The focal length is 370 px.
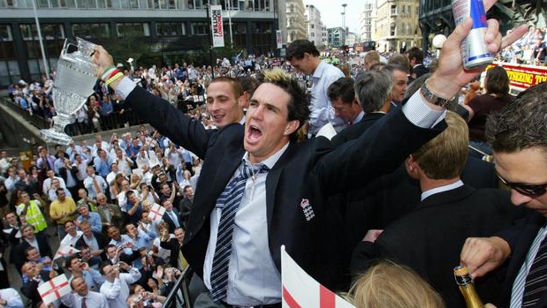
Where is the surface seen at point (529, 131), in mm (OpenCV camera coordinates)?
(828, -71, 1208)

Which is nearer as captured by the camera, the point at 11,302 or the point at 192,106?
the point at 11,302

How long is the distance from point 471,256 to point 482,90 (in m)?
7.43

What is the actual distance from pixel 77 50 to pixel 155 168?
26.3 feet

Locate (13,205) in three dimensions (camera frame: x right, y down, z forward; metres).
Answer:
(-7.19, 1.42, 10.22)

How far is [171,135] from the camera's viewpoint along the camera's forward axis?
2.66 meters

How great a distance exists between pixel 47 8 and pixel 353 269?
130 feet

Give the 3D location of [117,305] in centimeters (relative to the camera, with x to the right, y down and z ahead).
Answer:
(-258, 252, 615)

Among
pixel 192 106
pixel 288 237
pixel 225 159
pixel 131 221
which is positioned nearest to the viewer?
pixel 288 237

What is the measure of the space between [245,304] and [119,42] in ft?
112

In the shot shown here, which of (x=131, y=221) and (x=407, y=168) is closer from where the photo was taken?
(x=407, y=168)

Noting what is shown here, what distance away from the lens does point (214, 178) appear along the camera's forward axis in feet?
7.39

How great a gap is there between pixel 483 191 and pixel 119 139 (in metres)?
13.6

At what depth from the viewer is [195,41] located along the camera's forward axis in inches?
1679

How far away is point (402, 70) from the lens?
4.47 meters

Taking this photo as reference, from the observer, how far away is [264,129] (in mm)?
2119

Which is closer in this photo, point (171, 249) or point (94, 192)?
point (171, 249)

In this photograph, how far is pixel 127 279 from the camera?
6.36 meters

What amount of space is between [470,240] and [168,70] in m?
30.7

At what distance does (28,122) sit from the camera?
19637 millimetres

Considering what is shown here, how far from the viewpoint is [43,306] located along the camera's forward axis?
549cm

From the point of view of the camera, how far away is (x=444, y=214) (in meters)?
1.77

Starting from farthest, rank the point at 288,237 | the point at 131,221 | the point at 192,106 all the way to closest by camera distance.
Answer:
the point at 192,106 > the point at 131,221 > the point at 288,237
